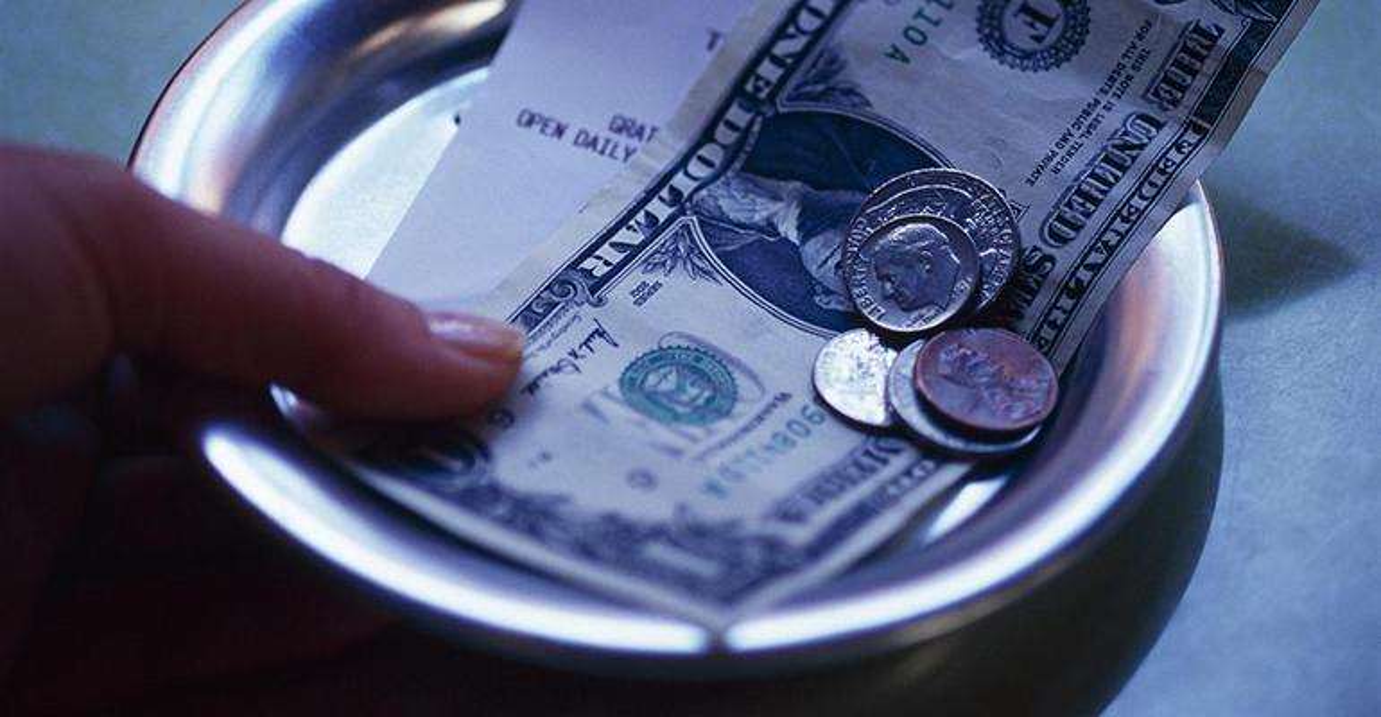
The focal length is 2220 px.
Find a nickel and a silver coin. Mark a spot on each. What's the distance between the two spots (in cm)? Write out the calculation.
Nickel: at (933, 427), depth ≈ 29.7 cm
Silver coin: at (953, 207), depth ≈ 32.0 cm
Difference across the image ≈ 3.2 cm
Depth difference = 32.0 - 29.7 = 2.3 cm
Distance = √(difference across the image² + depth difference²) = √(3.2² + 2.3²) = 3.9 cm
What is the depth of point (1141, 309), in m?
0.30
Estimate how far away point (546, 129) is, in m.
0.34
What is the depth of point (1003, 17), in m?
0.33
